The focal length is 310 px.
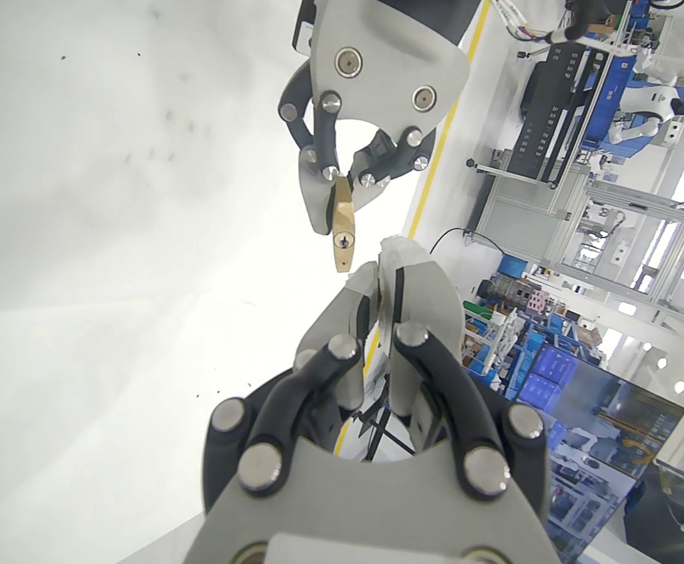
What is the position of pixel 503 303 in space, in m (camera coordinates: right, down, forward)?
(2.681, 0.362, 4.878)

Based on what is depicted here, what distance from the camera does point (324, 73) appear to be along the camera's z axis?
12.1cm

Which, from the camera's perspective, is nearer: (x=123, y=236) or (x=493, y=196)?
(x=123, y=236)

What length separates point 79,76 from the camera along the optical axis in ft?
0.548

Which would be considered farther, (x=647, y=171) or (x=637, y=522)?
(x=647, y=171)

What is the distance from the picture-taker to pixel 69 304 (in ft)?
0.722

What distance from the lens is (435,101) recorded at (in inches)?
5.09

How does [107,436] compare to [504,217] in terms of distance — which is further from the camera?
[504,217]

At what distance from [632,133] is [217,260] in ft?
11.818

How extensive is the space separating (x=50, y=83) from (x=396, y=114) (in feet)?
0.649

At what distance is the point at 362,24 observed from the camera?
10.8 cm

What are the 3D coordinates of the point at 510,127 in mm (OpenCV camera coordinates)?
(1775, -1620, 2952)

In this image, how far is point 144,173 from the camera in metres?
0.218

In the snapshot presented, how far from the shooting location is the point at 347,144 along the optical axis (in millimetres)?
359

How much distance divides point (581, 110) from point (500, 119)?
0.727 metres

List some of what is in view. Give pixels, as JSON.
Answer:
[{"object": "padlock", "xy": [343, 227]}]

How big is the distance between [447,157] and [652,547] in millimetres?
3532

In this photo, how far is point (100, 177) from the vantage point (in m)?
0.199
